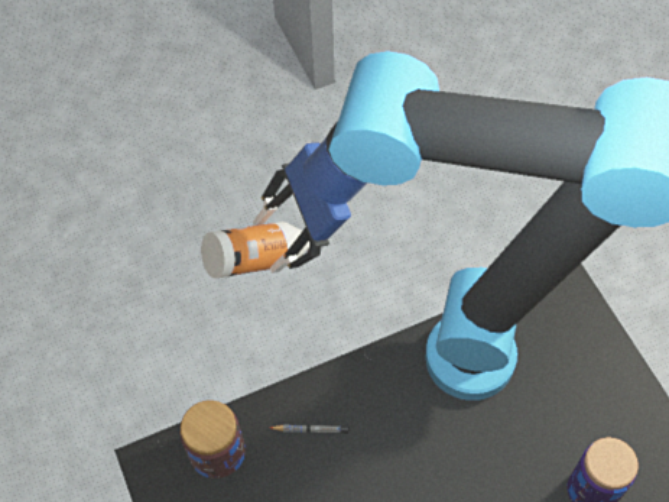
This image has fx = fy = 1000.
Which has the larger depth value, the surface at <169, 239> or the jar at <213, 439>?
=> The farther one is the surface at <169, 239>.
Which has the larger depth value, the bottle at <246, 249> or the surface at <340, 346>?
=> The farther one is the surface at <340, 346>.
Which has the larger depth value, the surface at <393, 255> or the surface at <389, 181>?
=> The farther one is the surface at <393, 255>.
